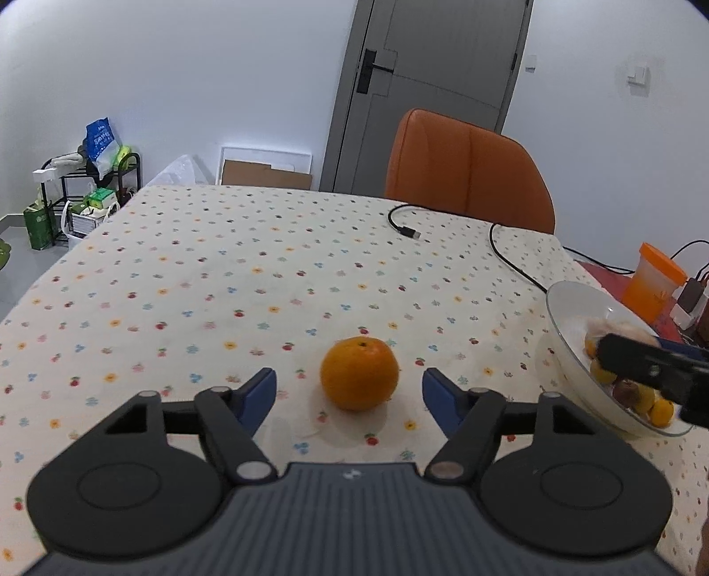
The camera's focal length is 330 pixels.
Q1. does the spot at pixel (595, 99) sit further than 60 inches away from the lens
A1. no

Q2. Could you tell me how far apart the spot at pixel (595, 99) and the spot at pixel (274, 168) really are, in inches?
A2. about 58 inches

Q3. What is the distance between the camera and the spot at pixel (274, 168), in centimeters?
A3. about 151 centimeters

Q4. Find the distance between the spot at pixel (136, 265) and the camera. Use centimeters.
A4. about 24 centimeters

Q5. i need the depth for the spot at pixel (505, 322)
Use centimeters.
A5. about 28 centimeters

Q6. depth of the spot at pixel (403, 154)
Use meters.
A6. about 0.53 meters

